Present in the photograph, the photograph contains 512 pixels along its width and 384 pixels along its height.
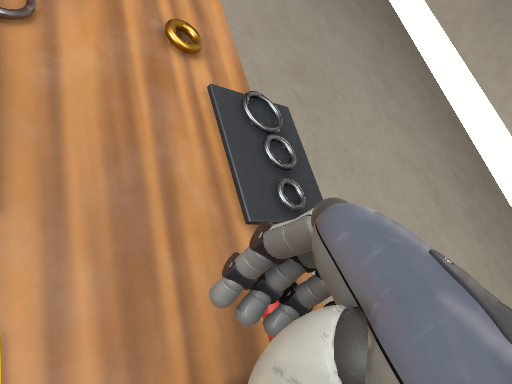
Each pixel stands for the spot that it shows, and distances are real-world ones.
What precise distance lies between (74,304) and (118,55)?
0.791ft

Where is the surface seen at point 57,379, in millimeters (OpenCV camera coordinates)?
(-112, 105, 217)

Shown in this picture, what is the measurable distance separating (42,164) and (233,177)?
0.171 m

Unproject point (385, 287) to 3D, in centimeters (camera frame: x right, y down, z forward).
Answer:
(3.1, 2.3, 9.3)

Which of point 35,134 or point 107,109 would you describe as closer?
point 35,134

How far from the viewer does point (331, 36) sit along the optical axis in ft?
10.937

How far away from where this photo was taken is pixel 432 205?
9.553ft

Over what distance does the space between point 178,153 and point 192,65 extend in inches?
5.27

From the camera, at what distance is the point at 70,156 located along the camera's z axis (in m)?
0.289

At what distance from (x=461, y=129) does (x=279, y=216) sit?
489.3 cm

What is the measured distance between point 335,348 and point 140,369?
0.640 feet

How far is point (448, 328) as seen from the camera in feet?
0.255

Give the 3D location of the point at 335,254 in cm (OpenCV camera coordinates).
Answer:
(2.3, 1.8, 11.4)

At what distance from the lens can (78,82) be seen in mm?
326

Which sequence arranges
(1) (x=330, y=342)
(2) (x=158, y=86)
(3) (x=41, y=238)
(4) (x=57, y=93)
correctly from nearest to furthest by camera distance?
1. (1) (x=330, y=342)
2. (3) (x=41, y=238)
3. (4) (x=57, y=93)
4. (2) (x=158, y=86)

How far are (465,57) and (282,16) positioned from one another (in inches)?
224.89

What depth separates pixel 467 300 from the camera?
0.282 ft

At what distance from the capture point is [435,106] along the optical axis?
435.1 centimetres

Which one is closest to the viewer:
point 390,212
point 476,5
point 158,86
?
point 158,86

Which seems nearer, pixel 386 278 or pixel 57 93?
pixel 386 278

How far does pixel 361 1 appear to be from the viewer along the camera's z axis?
14.996 ft

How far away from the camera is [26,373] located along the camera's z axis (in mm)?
210

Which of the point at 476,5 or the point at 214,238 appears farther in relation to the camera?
the point at 476,5
